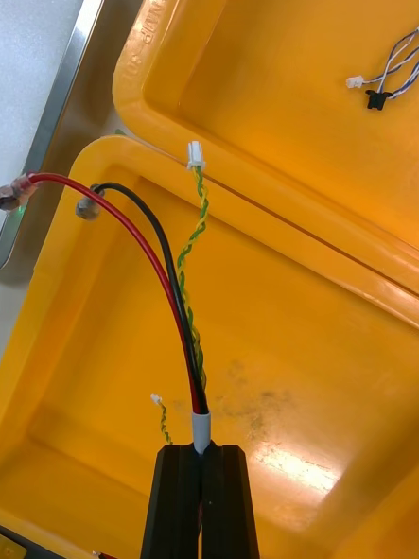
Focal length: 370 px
> Tell me the distance between the camera and the point at column 48, row 468. [inches] Reply in plain English.
Around 12.8 inches.
> the depth at the point at column 12, row 499? [inches] Reply in plain English.
11.5 inches, roughly.
> Under 20 inches from the camera, the point at column 122, row 396?
Yes.
> Need depth of the point at column 93, row 26 from the camera. [inches] Reply in plain English.
Its depth is about 8.0 inches.
> is the point at column 322, row 149 behind the point at column 279, row 552 depth-wise
No.
> depth of the point at column 396, row 96
[inches] Reply in plain English.
8.8 inches, roughly.
